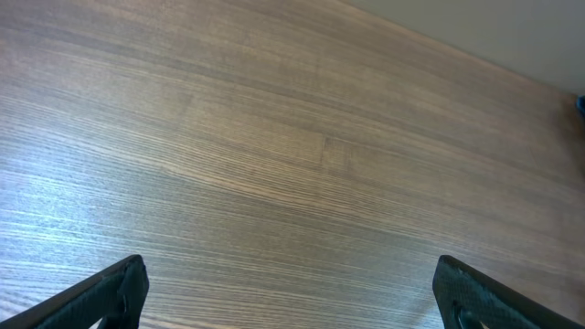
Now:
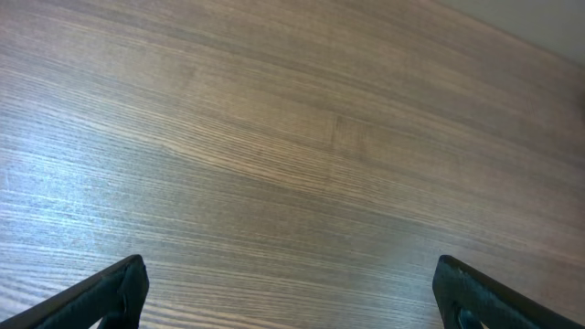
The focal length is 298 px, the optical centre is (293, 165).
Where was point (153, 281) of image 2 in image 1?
[152, 294]
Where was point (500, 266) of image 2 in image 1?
hidden
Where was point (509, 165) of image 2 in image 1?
[489, 180]
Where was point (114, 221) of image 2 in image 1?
[116, 239]
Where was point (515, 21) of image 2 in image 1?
[488, 47]
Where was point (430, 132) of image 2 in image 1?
[413, 151]
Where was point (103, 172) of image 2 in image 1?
[107, 192]
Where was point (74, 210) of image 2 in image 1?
[79, 229]
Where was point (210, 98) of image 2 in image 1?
[206, 122]
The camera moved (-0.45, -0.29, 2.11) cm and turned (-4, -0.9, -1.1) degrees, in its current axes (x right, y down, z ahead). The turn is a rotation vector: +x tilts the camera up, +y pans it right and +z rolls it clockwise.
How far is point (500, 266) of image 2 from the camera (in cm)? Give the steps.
Match in image 1: hidden, so can't triangulate
Estimated depth ~ 33.0 cm
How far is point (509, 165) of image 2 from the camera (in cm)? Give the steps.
Match in image 1: (489, 180)
Lens distortion: small
Corrected for the turn = (489, 180) rotated by (4, 0.9, 1.1) degrees = (495, 163)
Shift in x = 495 - 509 = -14 px
Pixels from centre = 495 - 293 = 202 px
Depth = (focal length * move right - pixels from centre * move ahead) / shift = (298 * (-0.45) - 202 * 2.11) / (-14) = (-134.1 - 426.22) / (-14) = -560.32 / (-14) = 40.0 cm
